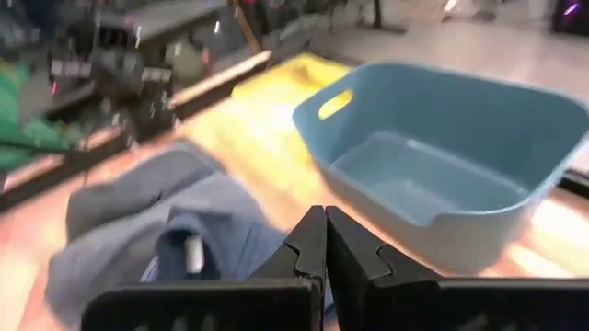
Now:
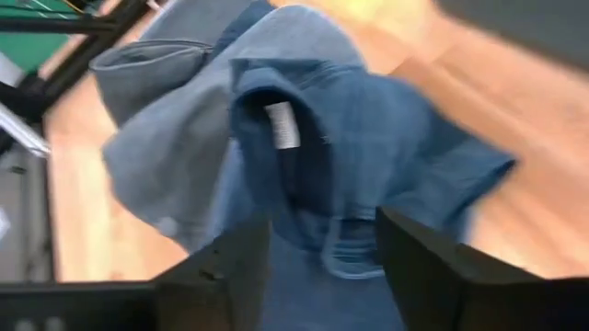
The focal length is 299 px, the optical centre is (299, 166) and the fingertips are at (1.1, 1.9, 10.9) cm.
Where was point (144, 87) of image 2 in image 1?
[104, 213]
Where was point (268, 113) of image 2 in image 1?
[186, 246]
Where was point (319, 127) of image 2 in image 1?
[217, 259]
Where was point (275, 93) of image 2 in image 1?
[192, 233]
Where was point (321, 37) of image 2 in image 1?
[239, 199]
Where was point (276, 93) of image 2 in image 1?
[193, 233]
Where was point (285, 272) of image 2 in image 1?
out of view
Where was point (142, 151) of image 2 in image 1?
[85, 262]
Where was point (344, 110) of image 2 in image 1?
[238, 250]
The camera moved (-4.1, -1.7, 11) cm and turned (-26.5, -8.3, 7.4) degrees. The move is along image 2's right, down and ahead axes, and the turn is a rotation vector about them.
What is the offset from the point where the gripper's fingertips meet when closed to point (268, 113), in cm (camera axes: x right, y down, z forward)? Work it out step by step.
Same point in image 1: (186, 246)
Lens distortion: small
Corrected for the turn = (186, 246) rotated by (26.5, 8.3, -7.4) degrees = (237, 115)
Disparity in x = 237 - 268 = -31 px
Pixels from centre = 237 - 299 = -62 px
Depth = (focal length * move right - pixels from centre * move ahead) / disparity = (299 * (-4.1) - (-62) * 11) / (-31) = (-1225.9 - (-682)) / (-31) = -543.9 / (-31) = 17.5 cm
Right of the camera = (x - centre x) * depth / focal length = (268 - 299) * 17.5 / 299 = -1.8 cm
Down from the camera = (y - centre y) * depth / focal length = (113 - 166) * 17.5 / 299 = -3.1 cm
Offset = (right, down, depth) - fingertips = (-1.8, -3.1, 17.5) - (1.1, 1.9, 10.9) = (-2.9, -5.0, 6.6) cm
Between the fingers? no
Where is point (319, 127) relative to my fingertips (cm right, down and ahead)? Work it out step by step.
Same point in image 1: (217, 259)
Lens distortion: small
Corrected for the turn = (217, 259) rotated by (26.5, 8.3, -7.4) degrees = (268, 123)
Disparity in x = 268 - 319 = -51 px
Pixels from centre = 268 - 299 = -31 px
Depth = (focal length * move right - pixels from centre * move ahead) / disparity = (299 * (-4.1) - (-31) * 11) / (-51) = (-1225.9 - (-341)) / (-51) = -884.9 / (-51) = 17.4 cm
Right of the camera = (x - centre x) * depth / focal length = (319 - 299) * 17.4 / 299 = 1.2 cm
Down from the camera = (y - centre y) * depth / focal length = (127 - 166) * 17.4 / 299 = -2.3 cm
Offset = (right, down, depth) - fingertips = (1.2, -2.3, 17.4) - (1.1, 1.9, 10.9) = (0.1, -4.2, 6.5) cm
Between the fingers? no
